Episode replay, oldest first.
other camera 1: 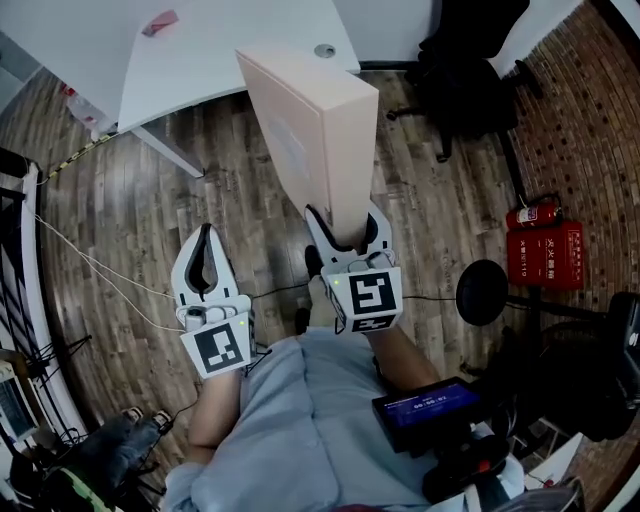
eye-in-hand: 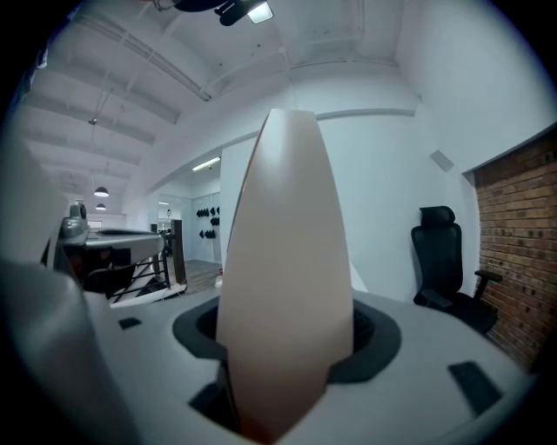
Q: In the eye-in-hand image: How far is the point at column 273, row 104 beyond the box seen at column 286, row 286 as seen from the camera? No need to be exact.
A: about 1.2 m
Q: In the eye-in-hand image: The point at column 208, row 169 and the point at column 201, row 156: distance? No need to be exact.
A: about 2.7 m
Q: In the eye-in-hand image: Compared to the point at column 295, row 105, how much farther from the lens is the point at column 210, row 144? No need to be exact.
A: about 0.4 m
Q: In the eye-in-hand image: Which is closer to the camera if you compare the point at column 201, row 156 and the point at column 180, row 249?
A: the point at column 201, row 156
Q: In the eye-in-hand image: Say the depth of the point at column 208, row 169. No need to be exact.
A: about 3.9 m
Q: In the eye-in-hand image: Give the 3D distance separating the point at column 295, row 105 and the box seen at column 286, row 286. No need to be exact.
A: about 1.7 m
